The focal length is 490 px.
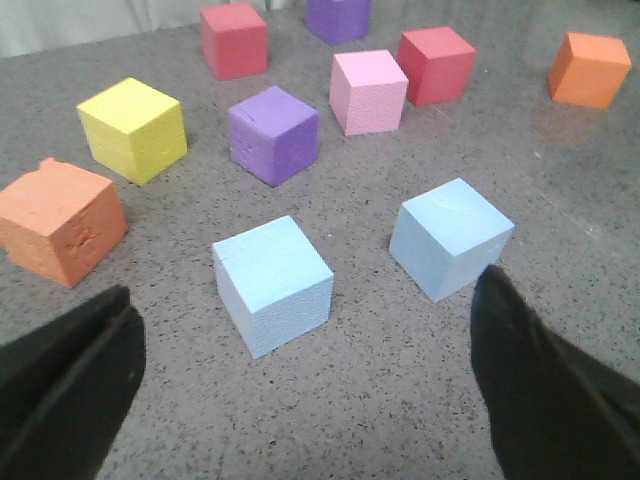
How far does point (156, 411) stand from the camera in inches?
12.22

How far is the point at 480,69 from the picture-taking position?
619 mm

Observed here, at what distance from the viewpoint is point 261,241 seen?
333 millimetres

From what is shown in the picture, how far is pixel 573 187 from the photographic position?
47.5 centimetres

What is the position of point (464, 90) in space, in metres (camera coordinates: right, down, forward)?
(0.170, -0.151, 0.583)

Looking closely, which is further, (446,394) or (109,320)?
(446,394)

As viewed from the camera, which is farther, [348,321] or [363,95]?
[363,95]

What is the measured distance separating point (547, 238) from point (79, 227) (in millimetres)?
375

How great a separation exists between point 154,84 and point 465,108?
1.154ft

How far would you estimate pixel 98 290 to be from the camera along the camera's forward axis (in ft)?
1.204

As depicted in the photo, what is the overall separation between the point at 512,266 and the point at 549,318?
51mm

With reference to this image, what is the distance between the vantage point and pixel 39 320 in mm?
348

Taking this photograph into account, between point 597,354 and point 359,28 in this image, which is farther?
point 359,28

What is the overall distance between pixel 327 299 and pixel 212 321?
0.087 metres

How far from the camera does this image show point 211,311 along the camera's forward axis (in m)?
0.361

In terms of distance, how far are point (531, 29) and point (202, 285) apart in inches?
23.79

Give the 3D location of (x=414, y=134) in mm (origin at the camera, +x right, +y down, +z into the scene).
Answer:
(99, -88, 519)

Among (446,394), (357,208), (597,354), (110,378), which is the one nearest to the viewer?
(110,378)

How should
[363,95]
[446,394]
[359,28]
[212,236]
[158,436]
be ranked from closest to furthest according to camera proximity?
1. [158,436]
2. [446,394]
3. [212,236]
4. [363,95]
5. [359,28]

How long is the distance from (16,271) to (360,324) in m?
0.263

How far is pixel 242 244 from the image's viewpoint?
1.082 feet

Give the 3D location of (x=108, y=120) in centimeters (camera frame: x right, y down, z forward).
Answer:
(-17.7, -8.1, 41.1)

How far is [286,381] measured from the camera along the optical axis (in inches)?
12.92
